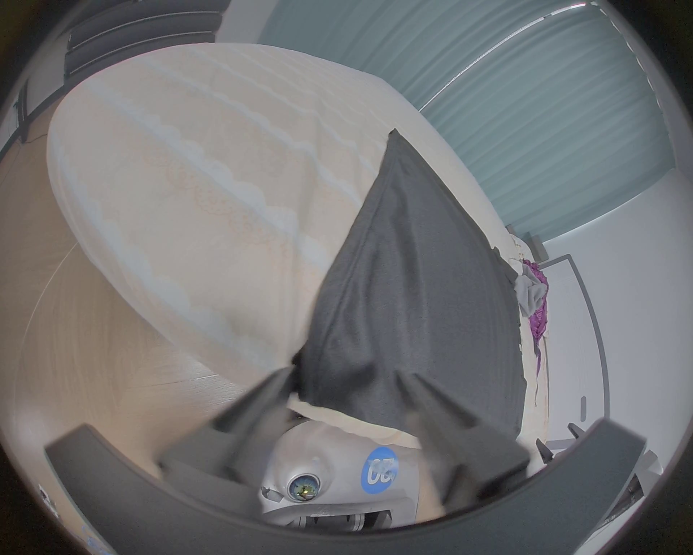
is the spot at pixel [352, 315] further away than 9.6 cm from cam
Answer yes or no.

Yes.

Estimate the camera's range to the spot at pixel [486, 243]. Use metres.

0.417 m.

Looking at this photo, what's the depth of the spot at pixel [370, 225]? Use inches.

6.1 in.

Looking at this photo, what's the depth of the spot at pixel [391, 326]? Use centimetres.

13.9 cm.

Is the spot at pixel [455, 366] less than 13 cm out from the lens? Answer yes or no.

No.

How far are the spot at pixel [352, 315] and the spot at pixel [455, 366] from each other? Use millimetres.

150 mm.

